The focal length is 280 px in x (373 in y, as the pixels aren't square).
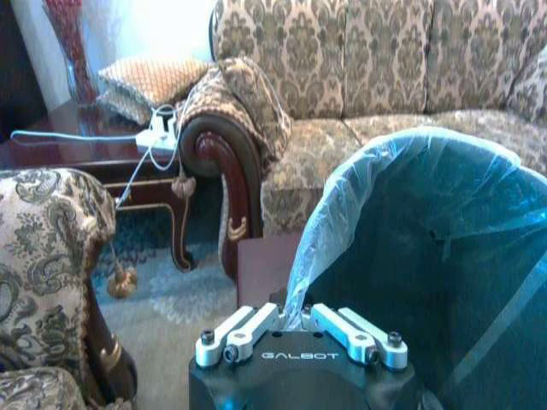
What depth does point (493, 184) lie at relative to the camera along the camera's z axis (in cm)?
22.1

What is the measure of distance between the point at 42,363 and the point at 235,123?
0.770 metres

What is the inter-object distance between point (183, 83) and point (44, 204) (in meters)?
0.926

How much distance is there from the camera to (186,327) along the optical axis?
1.191m

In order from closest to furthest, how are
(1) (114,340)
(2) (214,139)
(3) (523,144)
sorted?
(1) (114,340) → (2) (214,139) → (3) (523,144)

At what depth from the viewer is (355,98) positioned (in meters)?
1.619

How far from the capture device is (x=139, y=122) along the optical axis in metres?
1.344

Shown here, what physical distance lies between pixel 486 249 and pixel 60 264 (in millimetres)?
758

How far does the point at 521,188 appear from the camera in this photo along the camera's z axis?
210 mm

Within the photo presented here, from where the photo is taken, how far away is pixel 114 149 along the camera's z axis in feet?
3.936

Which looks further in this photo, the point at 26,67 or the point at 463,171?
the point at 26,67

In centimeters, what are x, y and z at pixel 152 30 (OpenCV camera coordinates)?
(-76.8, -81.3, 168.5)

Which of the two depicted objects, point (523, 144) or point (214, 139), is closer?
point (214, 139)

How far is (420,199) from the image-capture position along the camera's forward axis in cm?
25.4

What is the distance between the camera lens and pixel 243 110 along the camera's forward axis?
1156 millimetres

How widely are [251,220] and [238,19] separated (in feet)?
2.721

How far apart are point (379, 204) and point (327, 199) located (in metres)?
0.082

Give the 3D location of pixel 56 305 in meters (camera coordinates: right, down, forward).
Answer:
(-0.483, 0.161, 0.598)

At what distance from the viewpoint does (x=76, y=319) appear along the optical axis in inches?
24.33

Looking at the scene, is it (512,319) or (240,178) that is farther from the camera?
(240,178)

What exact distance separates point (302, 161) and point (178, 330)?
0.762 metres

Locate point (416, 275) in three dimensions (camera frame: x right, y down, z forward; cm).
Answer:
(15.0, 5.6, 29.9)

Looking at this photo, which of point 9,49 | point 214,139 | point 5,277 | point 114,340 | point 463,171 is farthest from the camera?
point 9,49
